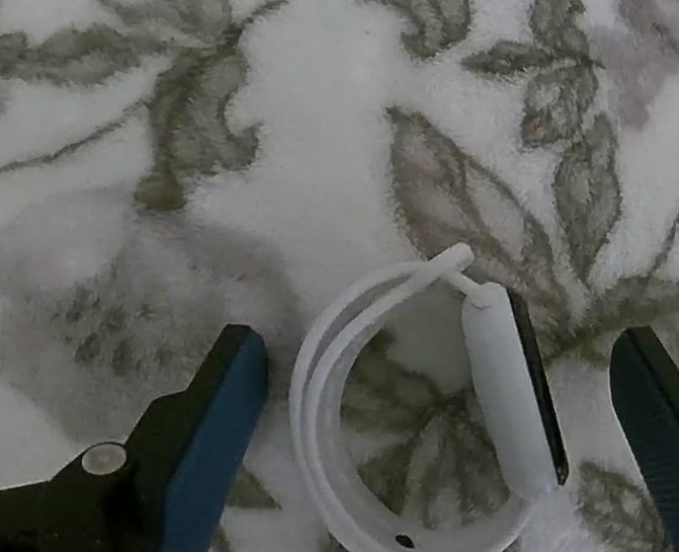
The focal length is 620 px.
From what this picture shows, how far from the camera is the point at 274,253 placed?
130mm

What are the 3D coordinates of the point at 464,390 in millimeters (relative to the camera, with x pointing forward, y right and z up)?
(126, 25, -24)

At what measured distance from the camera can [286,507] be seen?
124mm

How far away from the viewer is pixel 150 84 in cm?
13.4

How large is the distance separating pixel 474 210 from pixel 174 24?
82 millimetres

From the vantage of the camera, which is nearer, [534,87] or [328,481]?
[328,481]

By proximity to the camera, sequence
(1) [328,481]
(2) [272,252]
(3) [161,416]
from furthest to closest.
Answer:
(2) [272,252]
(1) [328,481]
(3) [161,416]

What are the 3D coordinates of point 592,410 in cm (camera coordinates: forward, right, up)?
(12.4, 5.3, -3.0)

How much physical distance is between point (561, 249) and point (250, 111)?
2.93 inches

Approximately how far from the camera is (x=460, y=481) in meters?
0.12

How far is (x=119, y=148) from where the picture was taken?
133 mm

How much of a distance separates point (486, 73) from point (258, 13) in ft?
0.18

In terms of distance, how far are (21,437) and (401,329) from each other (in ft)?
0.29

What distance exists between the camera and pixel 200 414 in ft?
0.29

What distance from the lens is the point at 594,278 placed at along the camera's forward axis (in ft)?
0.42

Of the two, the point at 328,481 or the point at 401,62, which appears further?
the point at 401,62

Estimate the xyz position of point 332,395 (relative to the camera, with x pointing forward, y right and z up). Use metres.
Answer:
(0.118, -0.002, -0.023)

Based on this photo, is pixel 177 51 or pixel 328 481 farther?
pixel 177 51

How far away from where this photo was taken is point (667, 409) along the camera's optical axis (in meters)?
0.08

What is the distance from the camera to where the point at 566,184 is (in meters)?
0.13

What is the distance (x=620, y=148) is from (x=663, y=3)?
45 millimetres

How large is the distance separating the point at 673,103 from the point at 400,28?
70 millimetres

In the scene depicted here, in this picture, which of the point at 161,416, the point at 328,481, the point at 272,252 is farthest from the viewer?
the point at 272,252
